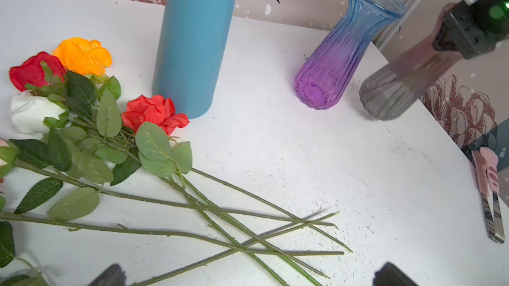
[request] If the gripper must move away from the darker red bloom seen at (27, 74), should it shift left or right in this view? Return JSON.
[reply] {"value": "right"}
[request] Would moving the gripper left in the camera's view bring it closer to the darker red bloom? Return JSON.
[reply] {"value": "yes"}
